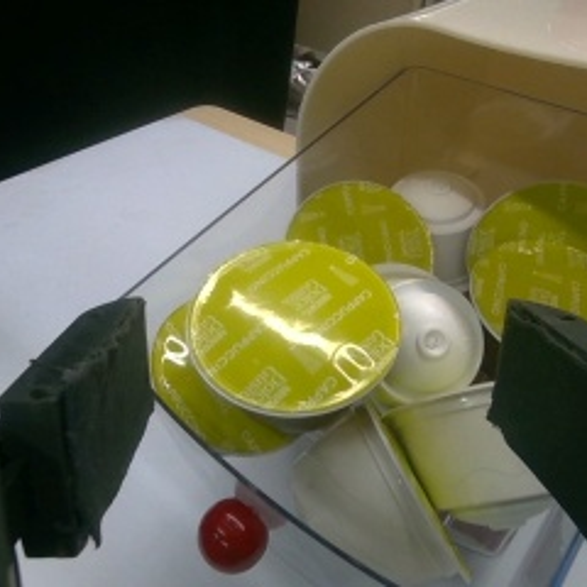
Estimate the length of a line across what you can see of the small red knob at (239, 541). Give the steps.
True span ≈ 1.6 cm
Opposite edges: (203, 517), (260, 555)
Span in pixels = √((260 − 203)² + (555 − 517)²) = 69 px
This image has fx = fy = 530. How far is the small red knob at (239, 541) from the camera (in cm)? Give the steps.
Distance = focal length × true span ÷ span in pixels = 530 × 1.6 ÷ 69 = 12.3 cm
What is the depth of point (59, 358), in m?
0.075
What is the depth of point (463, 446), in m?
0.131
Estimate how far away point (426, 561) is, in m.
0.123
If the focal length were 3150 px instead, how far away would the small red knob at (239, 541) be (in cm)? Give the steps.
Distance = focal length × true span ÷ span in pixels = 3150 × 1.6 ÷ 69 = 73.0 cm
